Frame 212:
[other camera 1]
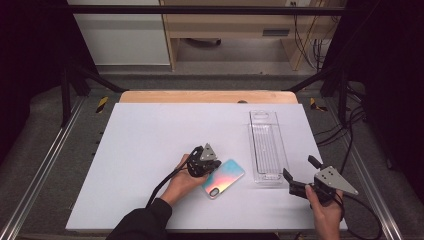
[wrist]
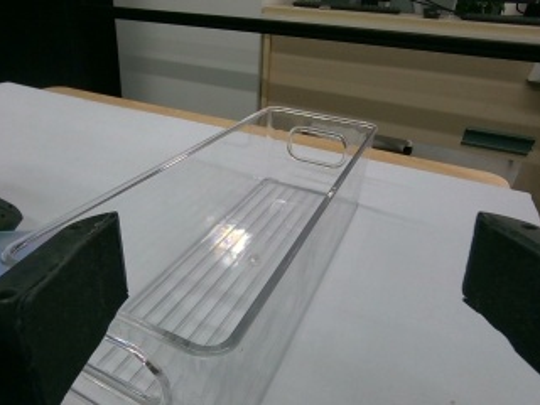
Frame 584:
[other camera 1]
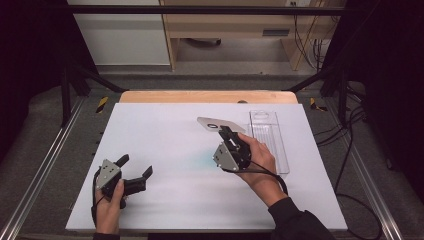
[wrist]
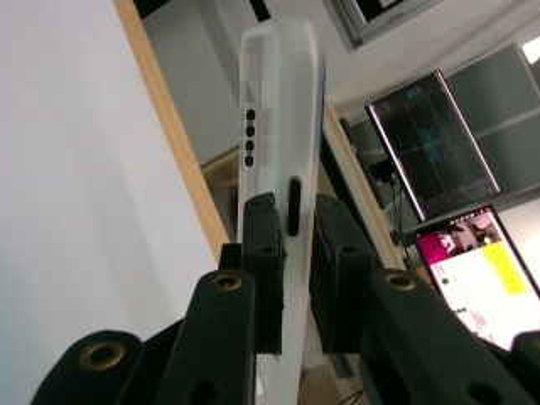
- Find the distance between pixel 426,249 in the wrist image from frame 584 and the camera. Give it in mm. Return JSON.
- {"result_mm": 1672}
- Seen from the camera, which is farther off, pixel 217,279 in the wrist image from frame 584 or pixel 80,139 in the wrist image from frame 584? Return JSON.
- {"result": "pixel 80,139 in the wrist image from frame 584"}
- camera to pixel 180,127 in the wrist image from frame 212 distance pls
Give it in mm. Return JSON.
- {"result_mm": 487}
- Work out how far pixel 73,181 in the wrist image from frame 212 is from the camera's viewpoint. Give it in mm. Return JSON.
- {"result_mm": 335}
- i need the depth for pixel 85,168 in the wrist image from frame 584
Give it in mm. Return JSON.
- {"result_mm": 300}
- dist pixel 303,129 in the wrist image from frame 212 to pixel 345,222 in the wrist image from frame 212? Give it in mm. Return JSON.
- {"result_mm": 99}
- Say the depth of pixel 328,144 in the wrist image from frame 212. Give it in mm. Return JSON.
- {"result_mm": 529}
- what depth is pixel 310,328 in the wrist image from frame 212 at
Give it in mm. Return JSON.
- {"result_mm": 204}
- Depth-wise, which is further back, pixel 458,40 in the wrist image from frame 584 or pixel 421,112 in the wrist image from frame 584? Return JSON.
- {"result": "pixel 421,112 in the wrist image from frame 584"}
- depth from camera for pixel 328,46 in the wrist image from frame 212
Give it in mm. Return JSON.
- {"result_mm": 1372}
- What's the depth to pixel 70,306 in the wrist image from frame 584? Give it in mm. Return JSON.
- {"result_mm": 236}
